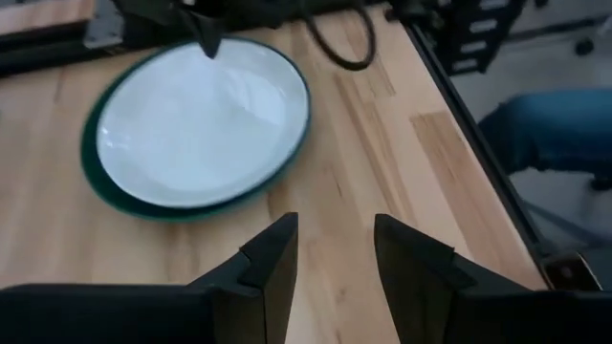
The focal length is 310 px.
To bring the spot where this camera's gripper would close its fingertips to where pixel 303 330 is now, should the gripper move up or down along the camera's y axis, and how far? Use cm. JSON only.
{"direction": "down", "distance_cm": 11.2}

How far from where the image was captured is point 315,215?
311 mm

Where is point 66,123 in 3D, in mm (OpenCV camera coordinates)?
(-310, -66, 392)

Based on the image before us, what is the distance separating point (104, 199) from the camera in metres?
0.292

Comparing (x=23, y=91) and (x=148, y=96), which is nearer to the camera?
(x=148, y=96)

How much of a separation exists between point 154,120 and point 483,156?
37.2 centimetres

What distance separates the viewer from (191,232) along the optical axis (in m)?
0.310

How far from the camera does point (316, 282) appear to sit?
11.02 inches

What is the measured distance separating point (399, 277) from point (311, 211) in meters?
0.232

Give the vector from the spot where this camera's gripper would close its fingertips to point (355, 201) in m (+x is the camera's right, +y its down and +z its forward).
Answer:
(0.037, 0.007, 0.206)

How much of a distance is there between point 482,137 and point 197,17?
0.319 metres

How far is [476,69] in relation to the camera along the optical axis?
0.611 metres

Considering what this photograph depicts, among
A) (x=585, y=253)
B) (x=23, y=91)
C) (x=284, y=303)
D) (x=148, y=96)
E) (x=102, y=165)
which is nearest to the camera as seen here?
(x=284, y=303)

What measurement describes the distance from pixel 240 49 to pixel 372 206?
25.2 centimetres

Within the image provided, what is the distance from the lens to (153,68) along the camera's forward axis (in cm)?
37.6

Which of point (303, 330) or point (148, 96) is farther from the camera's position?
point (148, 96)

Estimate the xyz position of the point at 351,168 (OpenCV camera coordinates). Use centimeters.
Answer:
(4.5, -0.7, 33.4)

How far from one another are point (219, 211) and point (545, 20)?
2.124m

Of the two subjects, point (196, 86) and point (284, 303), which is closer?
point (284, 303)

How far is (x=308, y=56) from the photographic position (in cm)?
42.2

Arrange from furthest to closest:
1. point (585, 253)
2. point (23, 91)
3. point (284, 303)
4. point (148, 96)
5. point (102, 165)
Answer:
point (23, 91), point (148, 96), point (102, 165), point (585, 253), point (284, 303)

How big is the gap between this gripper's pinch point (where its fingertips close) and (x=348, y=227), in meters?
0.198

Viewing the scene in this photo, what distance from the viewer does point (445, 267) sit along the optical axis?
0.218ft

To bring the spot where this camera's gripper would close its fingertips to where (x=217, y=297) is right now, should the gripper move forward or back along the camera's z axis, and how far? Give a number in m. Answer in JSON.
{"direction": "back", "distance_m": 0.072}

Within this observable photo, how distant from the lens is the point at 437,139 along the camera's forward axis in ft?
1.130

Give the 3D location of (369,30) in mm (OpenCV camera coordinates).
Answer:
(85, -205, 436)

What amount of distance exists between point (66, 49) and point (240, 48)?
0.879 feet
